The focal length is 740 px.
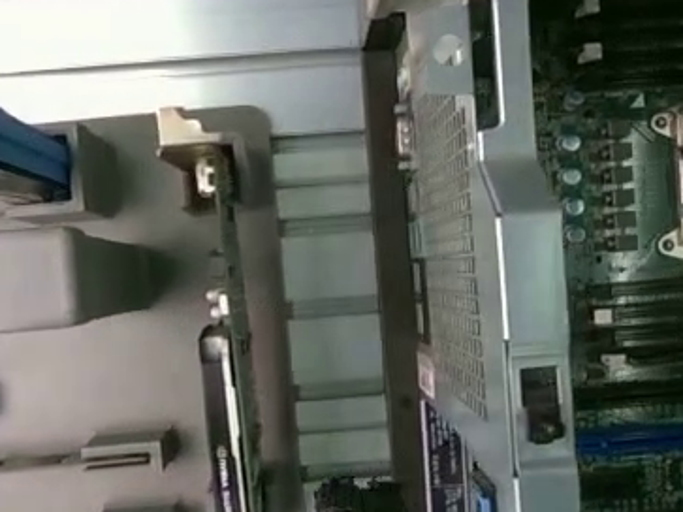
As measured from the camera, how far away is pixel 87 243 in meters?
0.227

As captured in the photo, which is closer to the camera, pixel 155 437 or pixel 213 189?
pixel 213 189

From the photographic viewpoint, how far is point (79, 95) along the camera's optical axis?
35.2cm

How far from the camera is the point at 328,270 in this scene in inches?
14.02

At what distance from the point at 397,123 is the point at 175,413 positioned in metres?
0.170

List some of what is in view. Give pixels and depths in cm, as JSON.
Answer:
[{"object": "gpu", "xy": [230, 394], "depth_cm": 27.3}]

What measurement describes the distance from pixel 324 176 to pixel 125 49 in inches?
4.41

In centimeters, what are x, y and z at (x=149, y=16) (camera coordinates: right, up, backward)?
(-9.1, 11.4, -35.4)

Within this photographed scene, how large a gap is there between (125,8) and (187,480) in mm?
227

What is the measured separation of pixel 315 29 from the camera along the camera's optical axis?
0.355 metres

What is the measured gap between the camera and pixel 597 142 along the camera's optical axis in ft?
1.127

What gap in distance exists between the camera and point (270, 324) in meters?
0.353

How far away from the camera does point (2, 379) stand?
1.131 ft

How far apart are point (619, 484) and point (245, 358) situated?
7.33 inches

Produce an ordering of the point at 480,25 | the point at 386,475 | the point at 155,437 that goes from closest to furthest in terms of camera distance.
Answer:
the point at 480,25 → the point at 155,437 → the point at 386,475

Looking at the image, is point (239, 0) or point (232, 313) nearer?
point (232, 313)

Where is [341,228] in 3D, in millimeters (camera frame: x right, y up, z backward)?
(0, 13, -356)

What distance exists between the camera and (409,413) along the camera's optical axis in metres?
0.342
